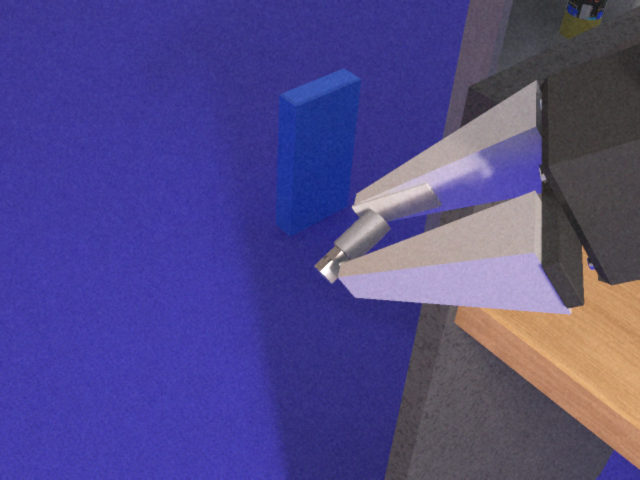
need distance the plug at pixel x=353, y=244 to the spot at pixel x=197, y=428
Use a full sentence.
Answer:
In the real scene, the plug at pixel x=353, y=244 and the spot at pixel x=197, y=428 are separated by 1114 millimeters, point to point.
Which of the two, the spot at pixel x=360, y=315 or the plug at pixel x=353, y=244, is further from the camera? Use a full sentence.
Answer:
Looking at the spot at pixel x=360, y=315 and the plug at pixel x=353, y=244, the one further back is the spot at pixel x=360, y=315.
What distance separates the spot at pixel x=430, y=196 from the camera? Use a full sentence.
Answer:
The camera sees the spot at pixel x=430, y=196 at a depth of 304 millimeters.
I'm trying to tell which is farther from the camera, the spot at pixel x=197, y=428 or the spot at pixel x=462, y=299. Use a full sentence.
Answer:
Of the spot at pixel x=197, y=428 and the spot at pixel x=462, y=299, the camera is farther from the spot at pixel x=197, y=428.
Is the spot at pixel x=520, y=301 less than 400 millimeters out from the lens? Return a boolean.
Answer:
true
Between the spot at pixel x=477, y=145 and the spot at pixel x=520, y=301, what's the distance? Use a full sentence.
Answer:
The vector from the spot at pixel x=477, y=145 to the spot at pixel x=520, y=301 has a length of 63 millimeters.
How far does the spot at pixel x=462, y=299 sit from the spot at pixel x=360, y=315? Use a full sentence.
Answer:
The actual distance between the spot at pixel x=360, y=315 and the spot at pixel x=462, y=299 is close to 1300 millimeters.
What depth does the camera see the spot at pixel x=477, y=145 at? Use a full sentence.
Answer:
The spot at pixel x=477, y=145 has a depth from the camera of 287 millimeters.
